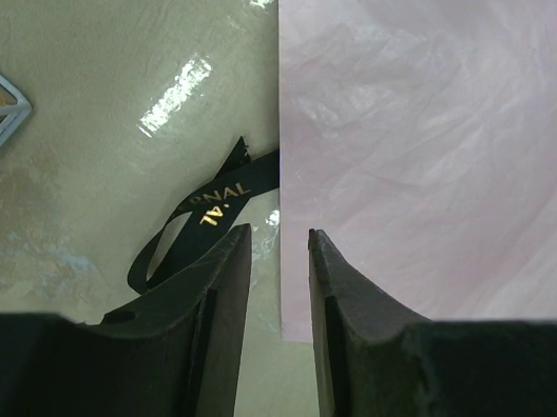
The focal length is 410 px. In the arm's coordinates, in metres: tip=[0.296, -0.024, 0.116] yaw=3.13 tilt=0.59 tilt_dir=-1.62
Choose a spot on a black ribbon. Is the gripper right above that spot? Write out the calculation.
Black ribbon: pixel (243, 179)
Going straight down, the gripper lands at: (281, 171)
Error right in the picture ≈ -0.022 m
Error up in the picture ≈ -0.005 m
Picture right, in the arm's axes = (cos(yaw), sin(yaw)) = (cos(3.13), sin(3.13)) = (-1.000, 0.012)
Picture up, in the arm's axes = (-sin(yaw), cos(yaw)) = (-0.012, -1.000)
Move = error right * picture right + error up * picture up = -0.022 * (-1.000, 0.012) + (-0.005) * (-0.012, -1.000) = (0.022, 0.005) m
Goal = tip + move = (0.296, -0.024) + (0.022, 0.005) = (0.318, -0.019) m
Distance to move = sqrt(0.022^2 + 0.005^2) = 0.023 m
Lined up (within 0.02 m)? 0.023 >= 0.02, so no
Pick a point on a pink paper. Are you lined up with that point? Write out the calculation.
Pink paper: pixel (458, 43)
Going straight down, the gripper lands at: (281, 171)
Error right in the picture ≈ 0.097 m
Error up in the picture ≈ 0.071 m
Picture right, in the arm's axes = (cos(yaw), sin(yaw)) = (cos(3.13), sin(3.13)) = (-1.000, 0.012)
Picture up, in the arm's axes = (-sin(yaw), cos(yaw)) = (-0.012, -1.000)
Move = error right * picture right + error up * picture up = 0.097 * (-1.000, 0.012) + 0.071 * (-0.012, -1.000) = (-0.098, -0.070) m
Goal = tip + move = (0.296, -0.024) + (-0.098, -0.070) = (0.198, -0.094) m
Distance to move = sqrt((-0.098)^2 + (-0.070)^2) = 0.120 m
Lined up (within 0.02 m)? 0.120 >= 0.02, so no
